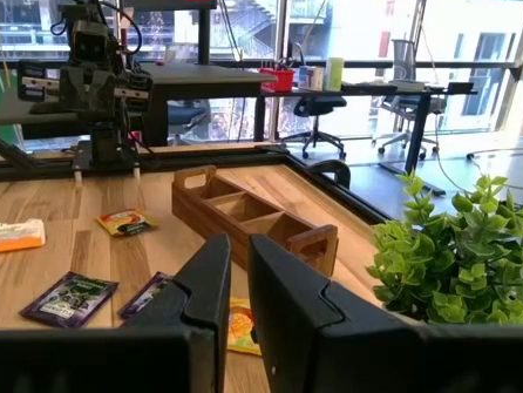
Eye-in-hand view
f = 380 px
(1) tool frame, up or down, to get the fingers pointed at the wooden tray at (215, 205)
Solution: down
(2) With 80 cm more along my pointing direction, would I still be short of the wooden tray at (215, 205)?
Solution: no
